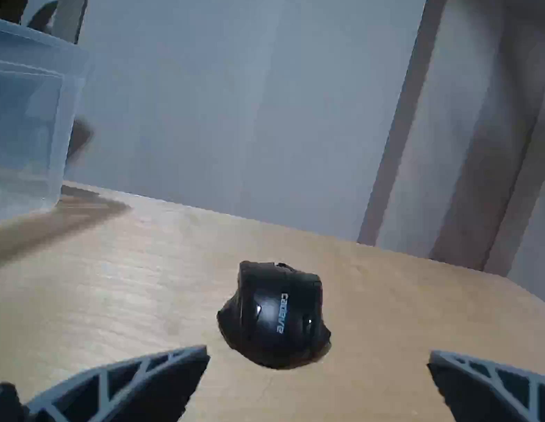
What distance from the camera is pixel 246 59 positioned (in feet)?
4.622

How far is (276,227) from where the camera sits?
487mm

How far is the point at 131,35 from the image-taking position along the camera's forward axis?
137.8 cm

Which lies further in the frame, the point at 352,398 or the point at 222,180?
the point at 222,180

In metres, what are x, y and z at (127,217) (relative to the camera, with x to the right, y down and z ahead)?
(-0.164, 0.005, 0.390)

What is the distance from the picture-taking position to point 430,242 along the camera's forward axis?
1598mm

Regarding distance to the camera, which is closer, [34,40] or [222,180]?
[34,40]

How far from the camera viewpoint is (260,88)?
1.429m

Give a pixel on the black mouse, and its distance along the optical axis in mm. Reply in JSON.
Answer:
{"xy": [276, 314], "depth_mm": 193}

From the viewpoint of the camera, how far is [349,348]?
0.216 metres

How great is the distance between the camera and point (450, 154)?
1.521m

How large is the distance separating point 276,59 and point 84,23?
82.4cm

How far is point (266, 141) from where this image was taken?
50.84 inches

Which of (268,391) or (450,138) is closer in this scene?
(268,391)

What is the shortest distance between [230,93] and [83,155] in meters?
0.675

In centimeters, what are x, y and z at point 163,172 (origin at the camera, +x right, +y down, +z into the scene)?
(-46.3, -16.7, 148.7)

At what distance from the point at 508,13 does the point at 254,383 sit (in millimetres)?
1968

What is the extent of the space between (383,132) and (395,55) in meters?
0.288
